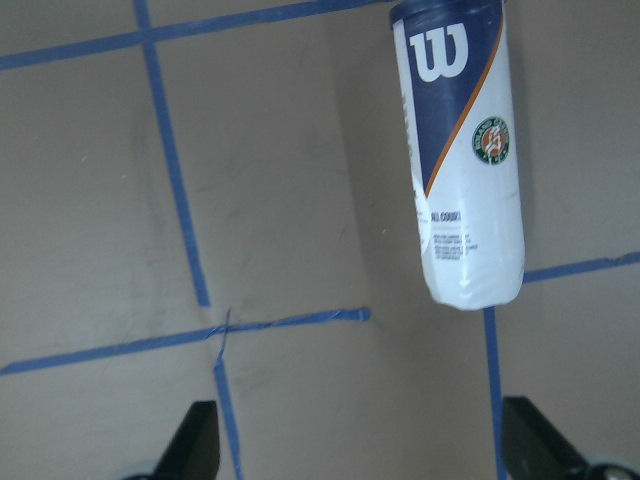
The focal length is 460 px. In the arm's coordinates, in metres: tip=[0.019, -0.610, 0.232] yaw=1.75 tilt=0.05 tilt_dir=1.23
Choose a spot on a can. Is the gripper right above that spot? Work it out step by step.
Can: at (452, 54)
Going straight down, the gripper lands at: (326, 273)
Gap right in the picture ≈ 0.080 m
Gap up in the picture ≈ 0.157 m
Picture right, in the arm's axes = (cos(yaw), sin(yaw)) = (cos(1.75), sin(1.75)) = (-0.178, 0.984)
Picture up, in the arm's axes = (-sin(yaw), cos(yaw)) = (-0.984, -0.178)
Move = gap right * picture right + gap up * picture up = 0.080 * (-0.178, 0.984) + 0.157 * (-0.984, -0.178) = (-0.169, 0.051) m
New position = tip + move = (0.019, -0.610) + (-0.169, 0.051) = (-0.150, -0.559) m
Distance to move = sqrt((-0.169)^2 + 0.051^2) = 0.177 m
Lined up (within 0.02 m)? 0.177 >= 0.02, so no
